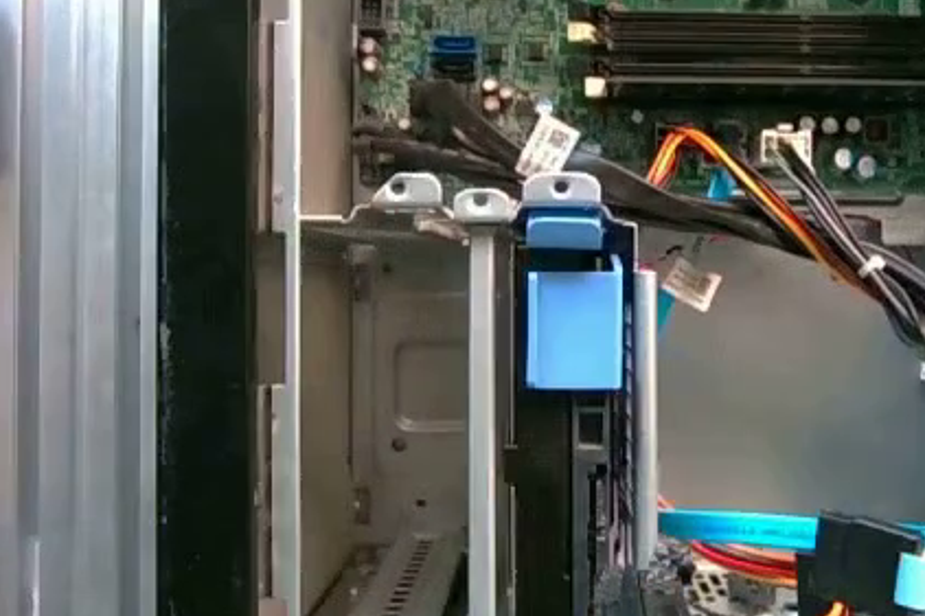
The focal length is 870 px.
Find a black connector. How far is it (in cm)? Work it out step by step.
Position in the image: (853, 566)
Edge pixels: (799, 564), (894, 579)
Span in the image = √((894 - 799)² + (579 - 564)²) = 96 px
Actual span ≈ 1.6 cm
Distance from the camera = focal length × actual span / span in the image = 870 × 1.6 / 96 = 14.5 cm
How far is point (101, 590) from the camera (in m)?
0.342
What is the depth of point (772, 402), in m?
0.356
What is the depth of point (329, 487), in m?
0.294
